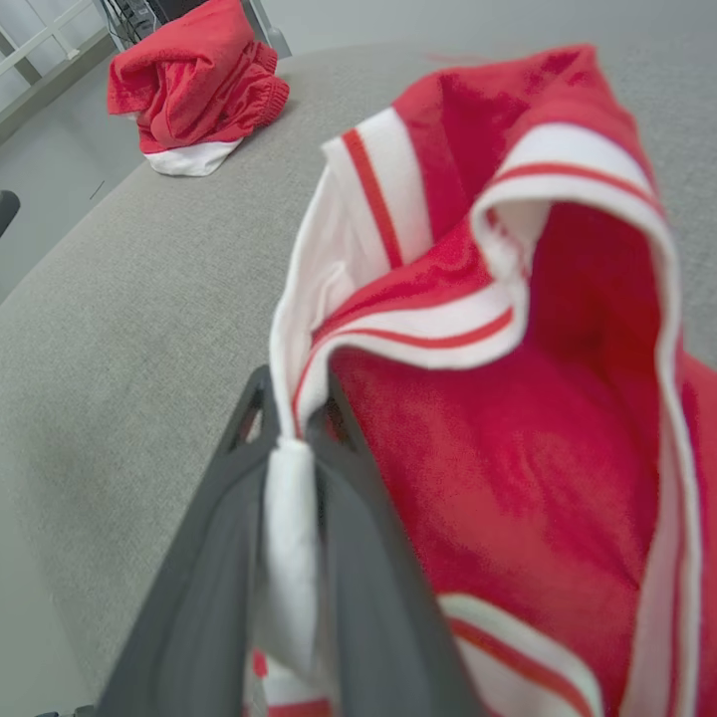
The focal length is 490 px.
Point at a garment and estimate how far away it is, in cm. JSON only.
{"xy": [192, 81], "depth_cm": 36.1}
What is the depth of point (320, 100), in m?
0.412
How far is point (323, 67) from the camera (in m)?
0.464
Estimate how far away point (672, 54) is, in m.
0.274
